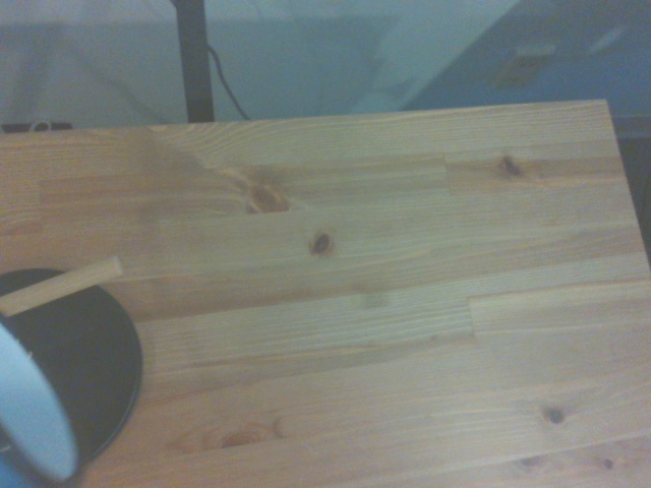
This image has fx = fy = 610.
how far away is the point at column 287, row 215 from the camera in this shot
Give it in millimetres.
528 mm
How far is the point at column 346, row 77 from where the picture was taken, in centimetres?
105.0 cm
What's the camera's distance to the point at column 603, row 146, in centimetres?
60.0 cm
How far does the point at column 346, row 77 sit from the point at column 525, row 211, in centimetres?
56.8 cm
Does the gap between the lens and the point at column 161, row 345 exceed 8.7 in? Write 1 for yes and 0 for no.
1
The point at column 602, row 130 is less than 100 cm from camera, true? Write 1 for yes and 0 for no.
1
